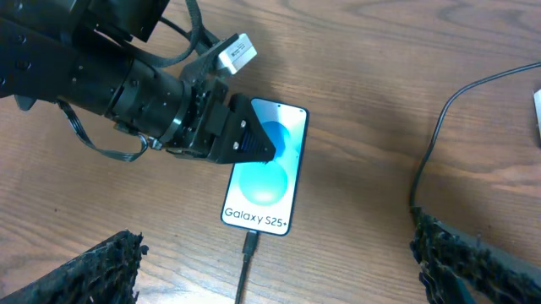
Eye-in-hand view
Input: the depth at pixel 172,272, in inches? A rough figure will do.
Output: 11 in
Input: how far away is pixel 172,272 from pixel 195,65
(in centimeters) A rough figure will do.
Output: 21 cm
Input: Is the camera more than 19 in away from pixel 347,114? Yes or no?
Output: no
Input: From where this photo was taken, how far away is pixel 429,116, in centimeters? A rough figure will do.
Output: 34 cm
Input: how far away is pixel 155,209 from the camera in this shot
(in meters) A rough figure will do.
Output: 0.32 m
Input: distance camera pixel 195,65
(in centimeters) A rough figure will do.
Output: 25 cm
